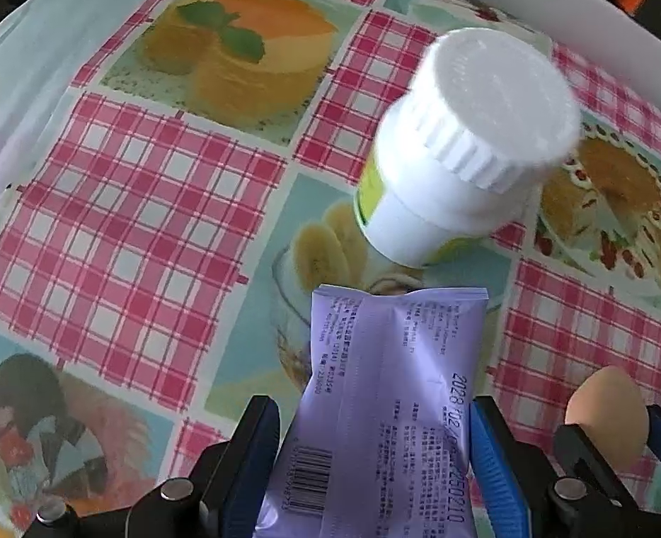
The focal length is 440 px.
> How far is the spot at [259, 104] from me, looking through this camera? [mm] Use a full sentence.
Relative to the camera, the spot at [259, 104] sits at a depth of 209 mm.
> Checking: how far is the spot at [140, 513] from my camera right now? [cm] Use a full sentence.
The camera is separated from the spot at [140, 513] by 6.3 cm.
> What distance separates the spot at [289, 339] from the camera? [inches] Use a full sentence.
The camera is separated from the spot at [289, 339] by 7.1 in.
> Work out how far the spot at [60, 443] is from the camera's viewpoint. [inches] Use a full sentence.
The camera sees the spot at [60, 443] at a depth of 5.9 in.
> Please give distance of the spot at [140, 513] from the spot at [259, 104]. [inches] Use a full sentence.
Measured in 3D, the distance from the spot at [140, 513] to the spot at [259, 104] is 7.6 in.
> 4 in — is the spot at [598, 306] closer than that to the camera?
No.
